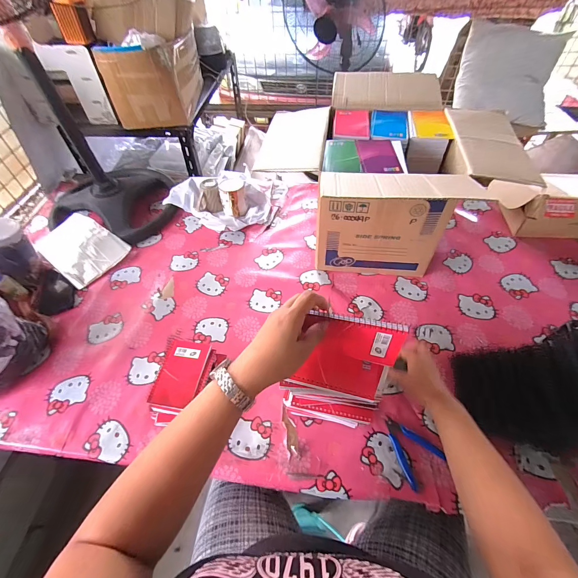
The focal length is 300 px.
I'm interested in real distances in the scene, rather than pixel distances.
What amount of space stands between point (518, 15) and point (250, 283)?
1638mm

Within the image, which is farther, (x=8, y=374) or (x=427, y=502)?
(x=8, y=374)

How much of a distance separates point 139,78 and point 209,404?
3.261ft

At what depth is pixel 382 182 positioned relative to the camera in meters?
0.522

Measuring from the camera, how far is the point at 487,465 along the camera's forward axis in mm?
391

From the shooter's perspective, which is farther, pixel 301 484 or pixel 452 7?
pixel 452 7

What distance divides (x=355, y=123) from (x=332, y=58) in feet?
3.389

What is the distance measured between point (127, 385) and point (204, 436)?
40.9 centimetres

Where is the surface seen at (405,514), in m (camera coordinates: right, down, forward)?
(0.210, 0.405, 0.538)

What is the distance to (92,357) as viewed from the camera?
0.667m

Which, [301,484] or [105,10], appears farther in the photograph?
[105,10]

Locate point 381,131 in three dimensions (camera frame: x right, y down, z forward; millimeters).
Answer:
(212, -362, 687)

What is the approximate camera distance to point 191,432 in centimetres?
30.4

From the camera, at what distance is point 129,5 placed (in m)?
0.829

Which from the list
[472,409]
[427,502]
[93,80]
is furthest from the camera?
[93,80]

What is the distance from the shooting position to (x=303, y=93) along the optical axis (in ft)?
5.299

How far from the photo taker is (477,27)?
1294 millimetres

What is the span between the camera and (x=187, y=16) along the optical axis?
35.81 inches

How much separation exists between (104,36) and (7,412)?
104.2 cm

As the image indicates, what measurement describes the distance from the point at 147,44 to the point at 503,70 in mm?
1465

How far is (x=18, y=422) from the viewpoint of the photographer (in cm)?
58.2

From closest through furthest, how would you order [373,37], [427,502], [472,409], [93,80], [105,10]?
1. [427,502]
2. [472,409]
3. [105,10]
4. [93,80]
5. [373,37]

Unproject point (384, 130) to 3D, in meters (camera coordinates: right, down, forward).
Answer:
(0.221, -0.364, 0.689)
